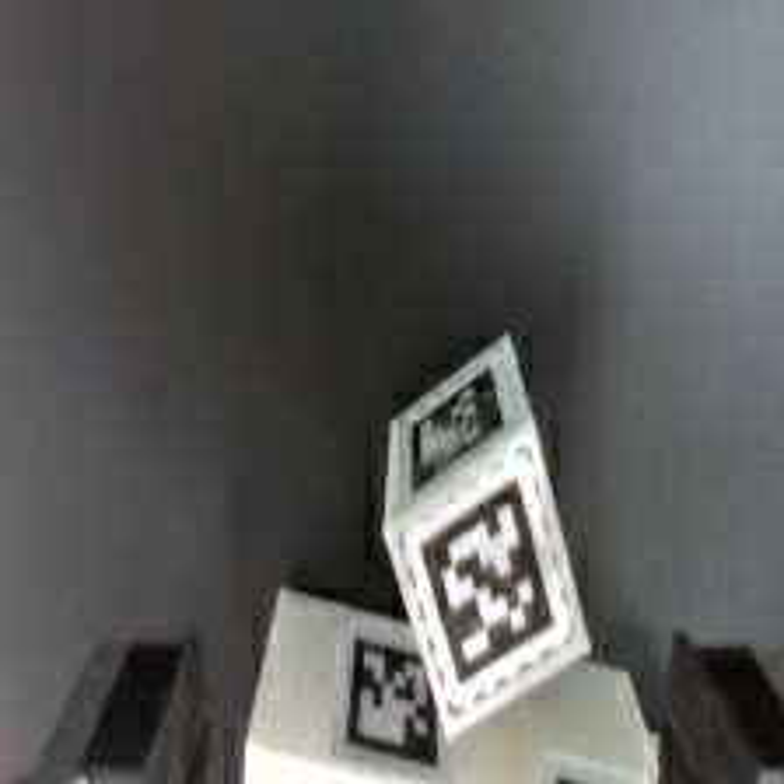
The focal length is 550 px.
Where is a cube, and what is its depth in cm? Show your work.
Location: (470, 526)
Edges: (392, 562), (556, 514)
Size in pixels = √((556 − 392)² + (562 − 514)²) = 171 px
Actual size ≈ 3.1 cm
Depth = focal length × actual size / size in pixels = 550 × 3.1 / 171 = 10.0 cm
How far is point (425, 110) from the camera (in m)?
0.118
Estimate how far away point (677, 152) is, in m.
0.119
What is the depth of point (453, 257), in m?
0.124
